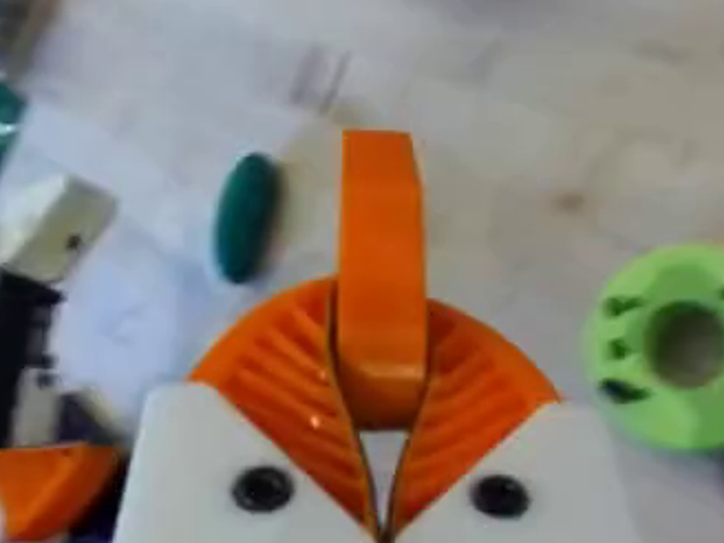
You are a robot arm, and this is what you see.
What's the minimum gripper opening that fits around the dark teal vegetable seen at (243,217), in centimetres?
Looks like 4 cm.

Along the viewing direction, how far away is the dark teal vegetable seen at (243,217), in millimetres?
It's roughly 542 mm from the lens.

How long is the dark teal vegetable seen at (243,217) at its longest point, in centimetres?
About 9 cm, I think.

